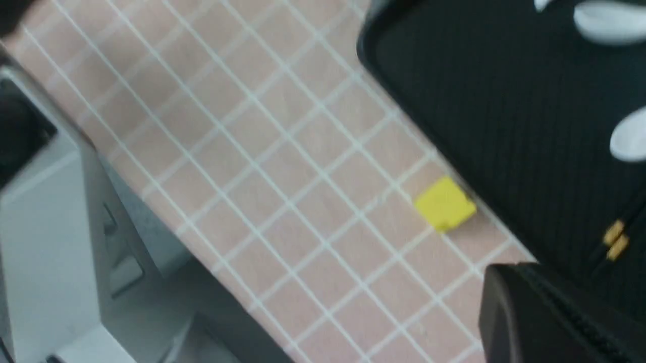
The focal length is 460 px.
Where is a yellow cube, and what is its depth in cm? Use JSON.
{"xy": [444, 204], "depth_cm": 35.1}
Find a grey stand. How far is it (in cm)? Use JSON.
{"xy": [45, 212], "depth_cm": 45.4}
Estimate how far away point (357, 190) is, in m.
0.401
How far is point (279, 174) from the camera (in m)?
0.414
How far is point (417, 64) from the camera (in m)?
0.393
